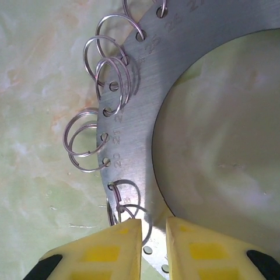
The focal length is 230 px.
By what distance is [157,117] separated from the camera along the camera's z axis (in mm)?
98

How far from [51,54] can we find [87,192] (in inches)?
2.90

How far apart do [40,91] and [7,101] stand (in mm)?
27

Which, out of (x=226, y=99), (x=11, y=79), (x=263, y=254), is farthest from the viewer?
(x=11, y=79)

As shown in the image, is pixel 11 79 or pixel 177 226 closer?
pixel 177 226

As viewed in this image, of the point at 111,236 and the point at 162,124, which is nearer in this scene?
the point at 111,236

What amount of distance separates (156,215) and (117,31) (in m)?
0.084

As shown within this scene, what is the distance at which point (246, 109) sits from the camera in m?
0.083

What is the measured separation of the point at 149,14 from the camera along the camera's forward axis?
0.286ft

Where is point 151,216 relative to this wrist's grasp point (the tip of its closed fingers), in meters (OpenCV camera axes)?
(-0.001, -0.002, 0.010)

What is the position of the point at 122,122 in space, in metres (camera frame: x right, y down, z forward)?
(-0.008, -0.008, 0.101)

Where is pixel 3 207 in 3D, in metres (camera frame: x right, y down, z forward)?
(-0.090, 0.045, 0.153)

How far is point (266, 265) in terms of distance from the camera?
56 millimetres

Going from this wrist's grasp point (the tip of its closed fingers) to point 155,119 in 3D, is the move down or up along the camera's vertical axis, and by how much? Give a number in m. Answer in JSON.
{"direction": "up", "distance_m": 0.045}

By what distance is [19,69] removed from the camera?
0.129 meters

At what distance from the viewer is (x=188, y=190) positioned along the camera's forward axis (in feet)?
0.319

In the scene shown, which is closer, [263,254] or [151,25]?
[263,254]

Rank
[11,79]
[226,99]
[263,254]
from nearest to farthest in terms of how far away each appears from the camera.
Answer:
[263,254], [226,99], [11,79]

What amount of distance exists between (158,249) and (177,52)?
0.085 m

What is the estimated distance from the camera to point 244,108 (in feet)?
0.273

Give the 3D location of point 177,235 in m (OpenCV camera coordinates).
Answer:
(0.012, 0.031, 0.074)

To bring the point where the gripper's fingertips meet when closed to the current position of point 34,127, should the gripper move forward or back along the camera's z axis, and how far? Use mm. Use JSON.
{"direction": "forward", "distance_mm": 38}

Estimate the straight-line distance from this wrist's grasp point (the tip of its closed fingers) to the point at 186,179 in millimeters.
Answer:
25

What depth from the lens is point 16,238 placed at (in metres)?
0.153

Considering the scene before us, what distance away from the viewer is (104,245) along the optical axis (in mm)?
72

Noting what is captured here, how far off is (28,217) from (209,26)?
14.5 cm

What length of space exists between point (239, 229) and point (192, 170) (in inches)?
1.19
